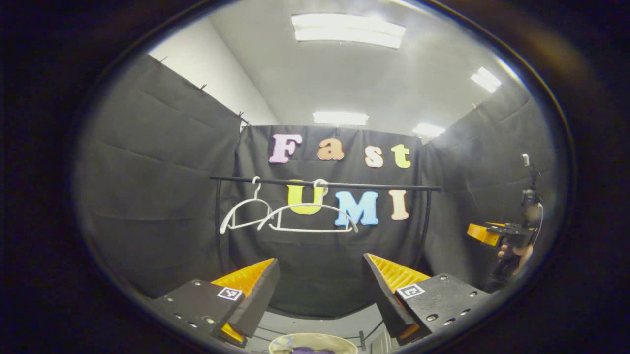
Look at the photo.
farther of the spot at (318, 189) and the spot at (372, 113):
the spot at (372, 113)
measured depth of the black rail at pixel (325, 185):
0.55 metres
